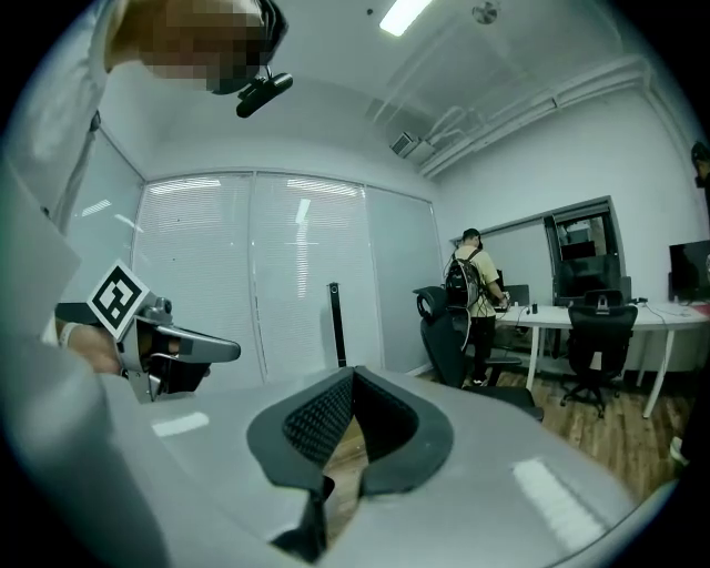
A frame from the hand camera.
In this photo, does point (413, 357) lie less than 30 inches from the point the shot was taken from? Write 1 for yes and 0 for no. 0
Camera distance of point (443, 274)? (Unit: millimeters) 2338 millimeters
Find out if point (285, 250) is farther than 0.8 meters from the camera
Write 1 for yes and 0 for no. 1
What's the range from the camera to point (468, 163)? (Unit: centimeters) 190.3 centimeters
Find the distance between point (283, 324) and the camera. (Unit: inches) 53.7 inches
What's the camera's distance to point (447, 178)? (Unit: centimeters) 228.0 centimeters
